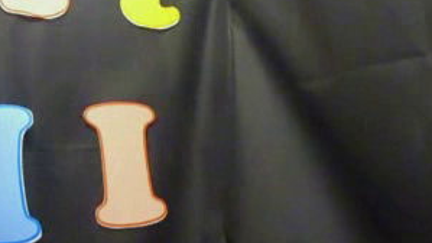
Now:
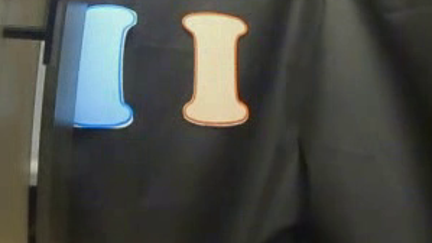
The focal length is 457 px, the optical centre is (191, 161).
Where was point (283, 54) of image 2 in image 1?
[197, 138]
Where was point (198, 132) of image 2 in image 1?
[114, 237]
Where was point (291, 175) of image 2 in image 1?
out of view
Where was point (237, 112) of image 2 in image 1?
[154, 209]
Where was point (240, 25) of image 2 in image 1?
[147, 112]
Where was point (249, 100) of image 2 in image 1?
[165, 194]
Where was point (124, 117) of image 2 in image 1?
[32, 232]
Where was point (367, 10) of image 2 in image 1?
[280, 80]
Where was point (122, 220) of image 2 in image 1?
out of view
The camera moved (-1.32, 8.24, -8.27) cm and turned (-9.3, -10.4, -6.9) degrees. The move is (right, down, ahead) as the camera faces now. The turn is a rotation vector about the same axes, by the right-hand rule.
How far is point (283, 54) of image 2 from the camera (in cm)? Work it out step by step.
In image 1: (197, 138)
Lens distortion: too large to triangulate
Depth ≈ 118.9 cm
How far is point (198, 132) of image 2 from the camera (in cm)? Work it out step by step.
In image 1: (114, 237)
Lens distortion: too large to triangulate
Depth ≈ 110.0 cm
